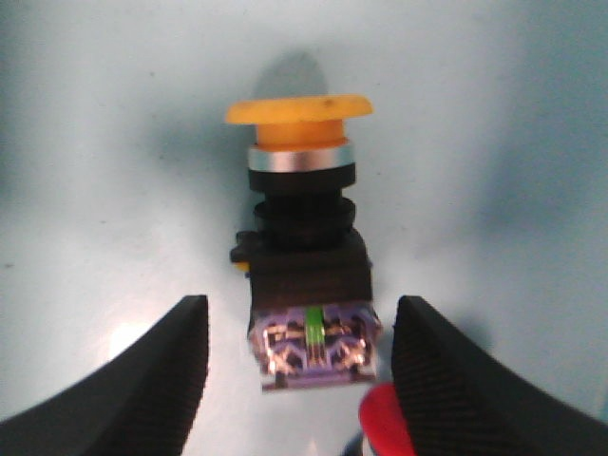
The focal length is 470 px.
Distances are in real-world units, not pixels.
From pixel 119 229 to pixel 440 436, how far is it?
0.113 meters

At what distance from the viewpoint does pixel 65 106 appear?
143 mm

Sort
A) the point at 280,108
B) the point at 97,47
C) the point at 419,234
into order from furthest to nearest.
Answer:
the point at 419,234, the point at 97,47, the point at 280,108

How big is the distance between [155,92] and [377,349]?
0.377 feet

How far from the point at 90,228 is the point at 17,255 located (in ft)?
0.082

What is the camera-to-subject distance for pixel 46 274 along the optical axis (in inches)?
6.07

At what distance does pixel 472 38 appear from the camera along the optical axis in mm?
148

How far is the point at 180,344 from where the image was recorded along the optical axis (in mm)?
91

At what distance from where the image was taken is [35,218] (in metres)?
0.150

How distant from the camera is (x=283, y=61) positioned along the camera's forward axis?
0.145 metres

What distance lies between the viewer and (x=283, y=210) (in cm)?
12.7

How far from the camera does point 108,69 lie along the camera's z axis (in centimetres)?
14.2

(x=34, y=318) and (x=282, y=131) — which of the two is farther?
(x=34, y=318)

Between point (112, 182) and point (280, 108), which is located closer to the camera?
point (280, 108)

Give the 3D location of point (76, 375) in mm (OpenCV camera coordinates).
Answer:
(-77, 55, 162)

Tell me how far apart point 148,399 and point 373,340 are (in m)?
0.068

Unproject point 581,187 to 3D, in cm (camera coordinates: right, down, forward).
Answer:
(9.6, -1.0, 16.1)

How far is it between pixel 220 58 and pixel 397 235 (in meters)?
0.081

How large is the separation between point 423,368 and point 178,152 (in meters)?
0.097

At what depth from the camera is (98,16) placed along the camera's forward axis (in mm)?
138

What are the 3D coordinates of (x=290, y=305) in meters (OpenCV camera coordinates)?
(-0.003, 0.023, 0.123)

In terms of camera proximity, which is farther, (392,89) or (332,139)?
(392,89)

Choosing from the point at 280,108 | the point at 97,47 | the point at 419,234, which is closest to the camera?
the point at 280,108
